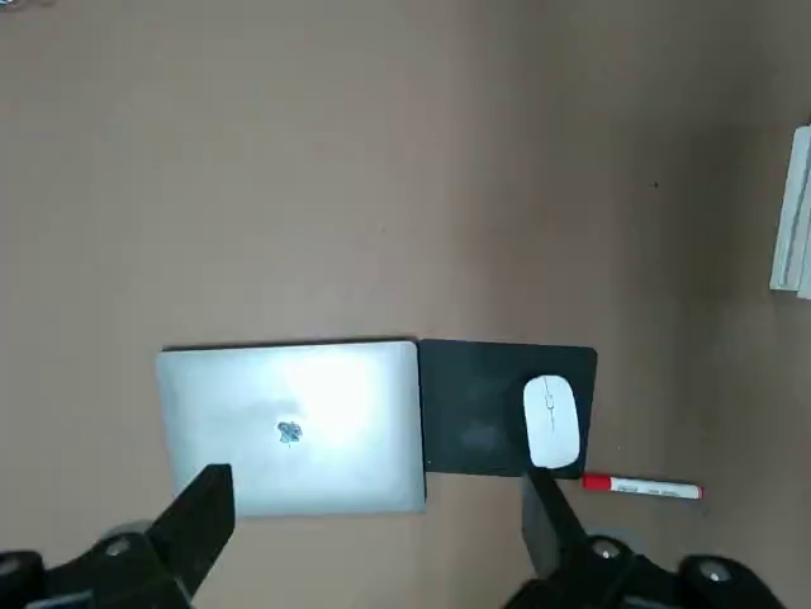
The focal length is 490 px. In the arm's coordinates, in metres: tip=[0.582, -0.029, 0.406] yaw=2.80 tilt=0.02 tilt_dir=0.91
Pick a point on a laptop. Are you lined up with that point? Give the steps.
Laptop: pixel (313, 424)
Spot straight below the gripper: (408, 303)
Error right in the picture ≈ -0.112 m
Error up in the picture ≈ -0.141 m
Picture right, in the arm's axes = (cos(yaw), sin(yaw)) = (cos(2.80), sin(2.80)) = (-0.942, 0.335)
Picture up, in the arm's axes = (-sin(yaw), cos(yaw)) = (-0.335, -0.942)
Move = error right × picture right + error up × picture up = -0.112 × (-0.942, 0.335) + (-0.141) × (-0.335, -0.942) = (0.153, 0.095) m
Target = tip + move = (0.582, -0.029) + (0.153, 0.095) = (0.735, 0.066) m
Distance to move = √(0.153² + 0.095²) = 0.180 m
Lined up (within 0.02 m)? 0.180 ≥ 0.02, so no
